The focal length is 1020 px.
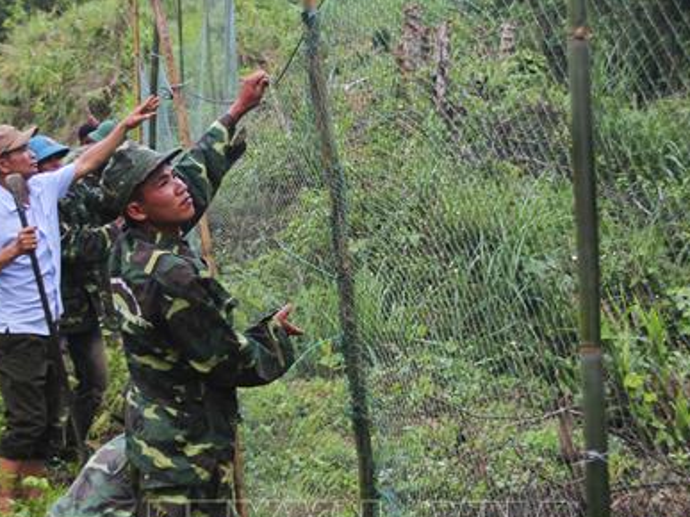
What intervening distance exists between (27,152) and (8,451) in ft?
4.45

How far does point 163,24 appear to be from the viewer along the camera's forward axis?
372 centimetres

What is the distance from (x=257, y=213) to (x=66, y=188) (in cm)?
103

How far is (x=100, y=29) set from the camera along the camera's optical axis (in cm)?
1467

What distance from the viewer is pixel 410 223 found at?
282cm

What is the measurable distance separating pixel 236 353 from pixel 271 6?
253 inches

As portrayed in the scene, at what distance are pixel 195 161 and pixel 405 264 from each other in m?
0.80

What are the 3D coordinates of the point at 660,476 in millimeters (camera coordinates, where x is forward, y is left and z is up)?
(2871, -897, -621)

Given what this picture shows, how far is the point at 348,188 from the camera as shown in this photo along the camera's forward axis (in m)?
2.93

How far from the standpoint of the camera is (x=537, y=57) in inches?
89.5

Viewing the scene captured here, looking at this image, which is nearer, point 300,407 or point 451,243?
point 451,243

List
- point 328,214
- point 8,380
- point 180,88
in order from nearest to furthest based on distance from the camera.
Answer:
point 328,214 → point 180,88 → point 8,380

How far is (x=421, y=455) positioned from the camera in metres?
2.80

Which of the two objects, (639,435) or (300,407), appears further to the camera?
(300,407)

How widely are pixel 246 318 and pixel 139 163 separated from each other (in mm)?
1425

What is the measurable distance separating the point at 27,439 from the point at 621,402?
2.93 m

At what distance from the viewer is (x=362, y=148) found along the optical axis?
9.90ft

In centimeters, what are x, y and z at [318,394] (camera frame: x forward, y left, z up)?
(357, 9, -48)

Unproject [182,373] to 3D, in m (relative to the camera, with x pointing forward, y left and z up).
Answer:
(3.01, 0.48, -0.34)

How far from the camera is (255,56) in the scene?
9.55 m

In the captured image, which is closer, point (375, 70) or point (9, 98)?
point (375, 70)

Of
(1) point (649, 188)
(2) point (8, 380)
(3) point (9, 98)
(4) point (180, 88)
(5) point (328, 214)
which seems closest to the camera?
(1) point (649, 188)

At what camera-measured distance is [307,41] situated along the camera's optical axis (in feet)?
8.84
